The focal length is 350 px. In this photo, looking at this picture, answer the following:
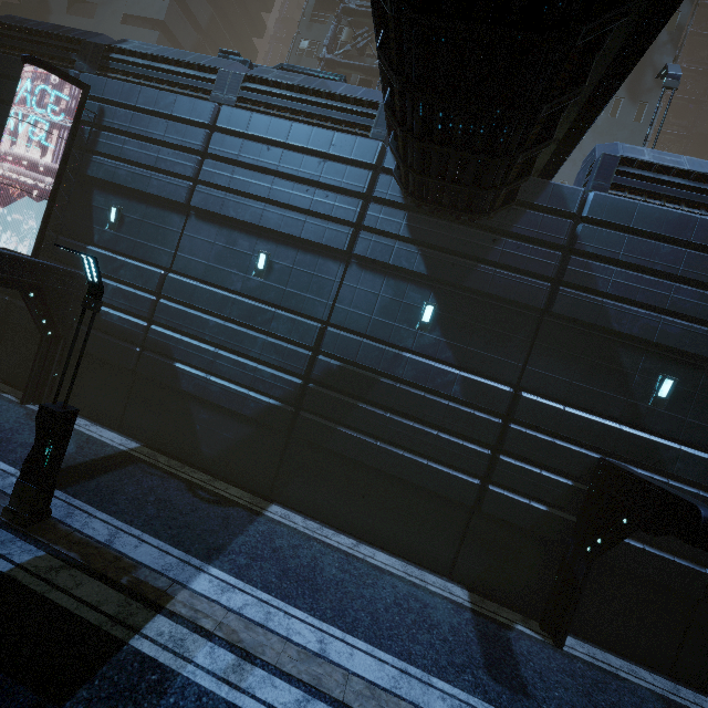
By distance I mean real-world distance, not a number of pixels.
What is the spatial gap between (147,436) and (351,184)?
1092 cm

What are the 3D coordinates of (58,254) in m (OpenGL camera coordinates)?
(-10.83, 3.63, -12.96)

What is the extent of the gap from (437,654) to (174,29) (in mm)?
44202

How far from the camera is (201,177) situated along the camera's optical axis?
12031 millimetres

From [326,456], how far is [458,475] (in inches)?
158

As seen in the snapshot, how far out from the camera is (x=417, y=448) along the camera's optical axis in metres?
10.5

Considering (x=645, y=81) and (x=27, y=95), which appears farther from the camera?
(x=645, y=81)

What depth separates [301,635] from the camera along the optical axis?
22.6 feet

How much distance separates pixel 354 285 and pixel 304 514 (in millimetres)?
7472

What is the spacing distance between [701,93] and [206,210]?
63.6 m

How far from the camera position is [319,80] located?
1232cm

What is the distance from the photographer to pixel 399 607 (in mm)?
8562

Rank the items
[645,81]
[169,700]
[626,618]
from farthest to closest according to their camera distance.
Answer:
[645,81] > [626,618] > [169,700]

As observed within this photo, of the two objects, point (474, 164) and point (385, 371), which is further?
point (385, 371)

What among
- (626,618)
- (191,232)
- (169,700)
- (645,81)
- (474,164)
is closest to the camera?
(169,700)

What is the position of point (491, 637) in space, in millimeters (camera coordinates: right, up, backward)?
(3353, -6907, -8617)

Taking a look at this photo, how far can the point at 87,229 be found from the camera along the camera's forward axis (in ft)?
42.7

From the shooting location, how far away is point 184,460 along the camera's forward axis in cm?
1215

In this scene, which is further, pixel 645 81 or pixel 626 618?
pixel 645 81

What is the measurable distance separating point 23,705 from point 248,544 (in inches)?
187

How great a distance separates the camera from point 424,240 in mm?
10664

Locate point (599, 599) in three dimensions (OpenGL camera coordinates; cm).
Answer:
(675, -675, -975)

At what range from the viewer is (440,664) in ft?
24.0
